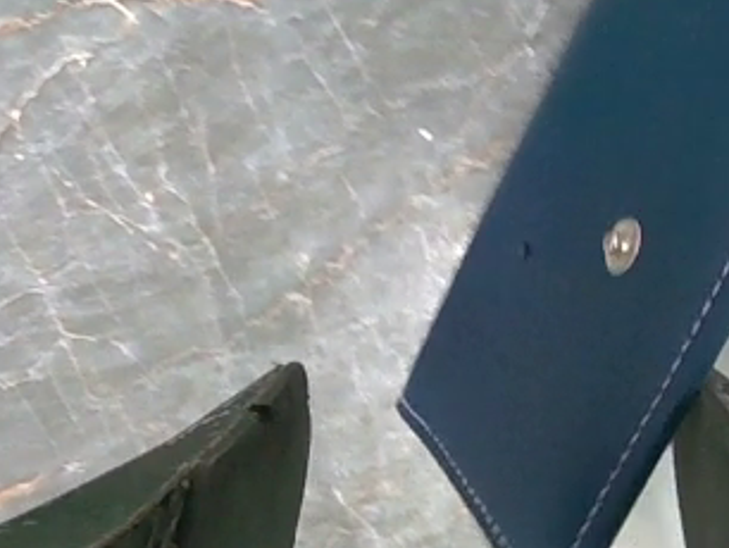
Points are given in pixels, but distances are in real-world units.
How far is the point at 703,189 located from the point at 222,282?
0.120 m

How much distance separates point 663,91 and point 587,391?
52 mm

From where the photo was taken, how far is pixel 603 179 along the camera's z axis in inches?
6.33

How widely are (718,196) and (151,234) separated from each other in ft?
0.454

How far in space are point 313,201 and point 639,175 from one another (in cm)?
8.3

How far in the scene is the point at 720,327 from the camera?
0.129 meters

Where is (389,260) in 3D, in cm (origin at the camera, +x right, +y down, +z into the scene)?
(0.6, -0.3, 20.6)

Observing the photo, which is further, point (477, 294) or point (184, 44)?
point (184, 44)

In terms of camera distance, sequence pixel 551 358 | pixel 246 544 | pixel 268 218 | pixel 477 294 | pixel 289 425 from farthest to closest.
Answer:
pixel 268 218 → pixel 477 294 → pixel 551 358 → pixel 289 425 → pixel 246 544

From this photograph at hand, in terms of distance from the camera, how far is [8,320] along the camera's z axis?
9.60 inches

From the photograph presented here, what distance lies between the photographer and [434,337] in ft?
0.661

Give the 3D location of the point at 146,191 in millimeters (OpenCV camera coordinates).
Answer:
(-50, -19, 227)

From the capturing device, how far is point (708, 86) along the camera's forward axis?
0.465 feet

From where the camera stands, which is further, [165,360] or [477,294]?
[165,360]

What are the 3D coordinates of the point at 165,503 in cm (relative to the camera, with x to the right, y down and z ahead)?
(-1.9, 2.2, 9.4)

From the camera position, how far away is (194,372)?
22.6 centimetres

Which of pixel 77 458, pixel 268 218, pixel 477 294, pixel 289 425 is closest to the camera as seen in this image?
pixel 289 425

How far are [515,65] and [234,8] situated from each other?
0.066 metres

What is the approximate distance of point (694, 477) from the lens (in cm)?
12.8

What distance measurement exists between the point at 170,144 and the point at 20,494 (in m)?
0.097

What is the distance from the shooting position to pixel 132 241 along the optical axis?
22.9 cm

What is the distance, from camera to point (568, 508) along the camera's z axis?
146mm
